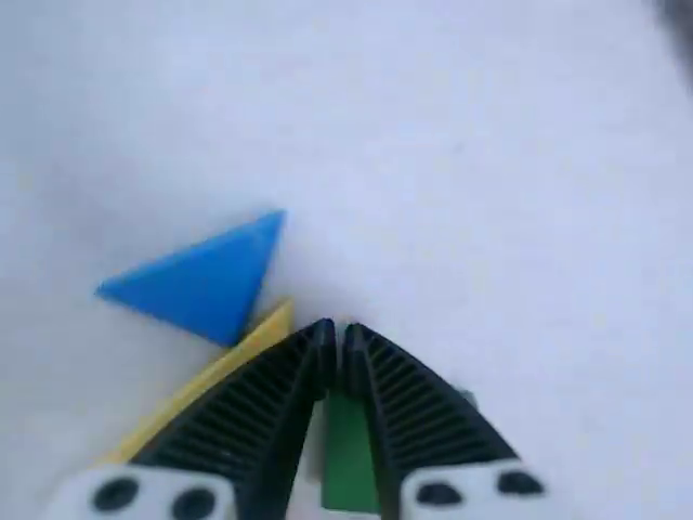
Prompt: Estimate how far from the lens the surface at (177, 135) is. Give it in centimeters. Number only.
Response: 10.3

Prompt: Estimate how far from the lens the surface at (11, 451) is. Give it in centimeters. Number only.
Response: 13.1

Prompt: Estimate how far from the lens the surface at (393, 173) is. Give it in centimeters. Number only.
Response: 10.3

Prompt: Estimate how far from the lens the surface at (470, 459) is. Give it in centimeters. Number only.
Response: 8.3

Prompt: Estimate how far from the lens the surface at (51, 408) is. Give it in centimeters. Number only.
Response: 12.6

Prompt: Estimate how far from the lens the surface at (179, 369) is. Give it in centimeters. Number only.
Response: 12.1

